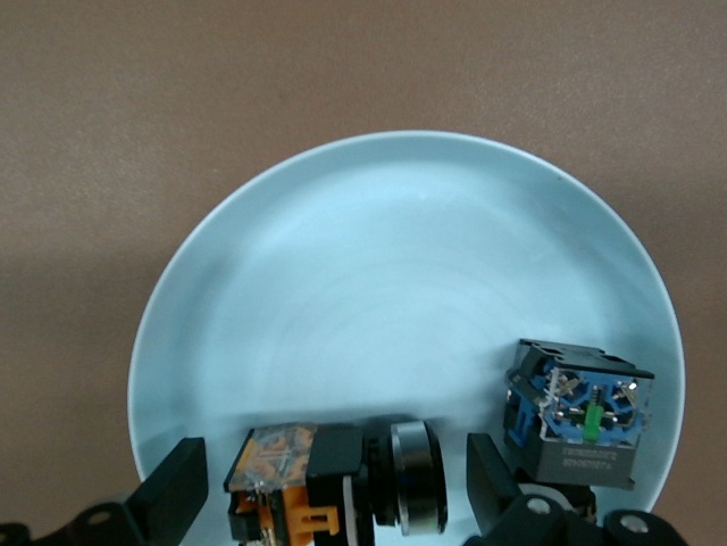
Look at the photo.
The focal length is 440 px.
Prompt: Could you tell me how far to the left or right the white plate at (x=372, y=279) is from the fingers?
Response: Right by 1.2 cm

